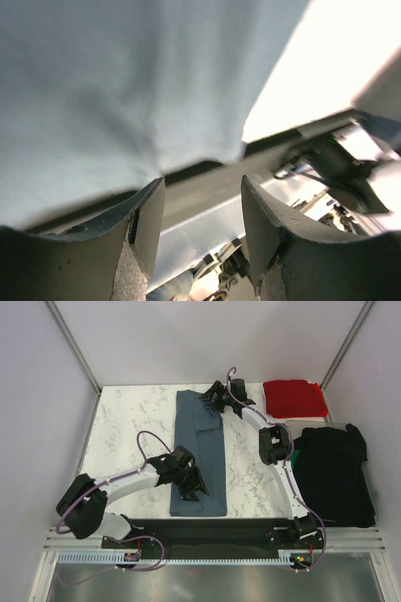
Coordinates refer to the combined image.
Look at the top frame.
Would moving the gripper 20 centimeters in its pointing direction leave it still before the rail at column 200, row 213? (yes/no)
no
